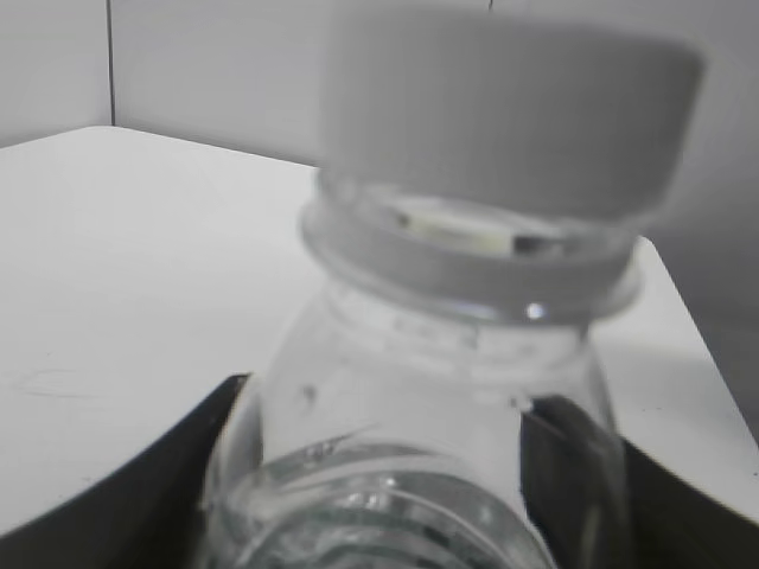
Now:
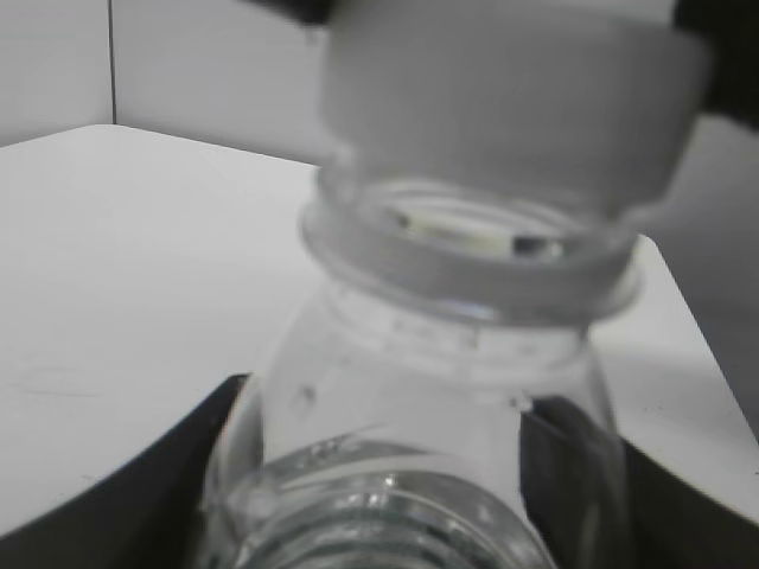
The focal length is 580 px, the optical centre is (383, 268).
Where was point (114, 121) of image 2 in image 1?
[112, 122]
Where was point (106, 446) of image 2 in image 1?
[103, 445]
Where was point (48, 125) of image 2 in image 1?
[46, 126]
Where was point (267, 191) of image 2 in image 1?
[265, 192]
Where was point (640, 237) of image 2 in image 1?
[640, 238]
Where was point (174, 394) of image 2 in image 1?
[172, 393]
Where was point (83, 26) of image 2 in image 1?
[82, 28]
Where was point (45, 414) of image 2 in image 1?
[42, 413]
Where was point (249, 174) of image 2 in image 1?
[248, 176]
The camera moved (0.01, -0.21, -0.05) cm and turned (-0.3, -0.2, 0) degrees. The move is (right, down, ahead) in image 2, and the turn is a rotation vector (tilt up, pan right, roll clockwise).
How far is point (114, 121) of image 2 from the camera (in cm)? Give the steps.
In image 1: (112, 122)
Lens distortion: small
Without the rotation = (112, 122) rotated by (0.3, 0.2, 0) degrees = (114, 119)
Parallax in y = 119 − 121 = -2 px, too small to triangulate
Depth ≈ 64.2 cm
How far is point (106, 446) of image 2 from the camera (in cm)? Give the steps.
In image 1: (103, 445)
Lens distortion: small
Without the rotation = (103, 445) rotated by (0.3, 0.2, 0) degrees = (106, 441)
Parallax in y = 441 − 446 = -5 px, too small to triangulate
Depth ≈ 22.5 cm
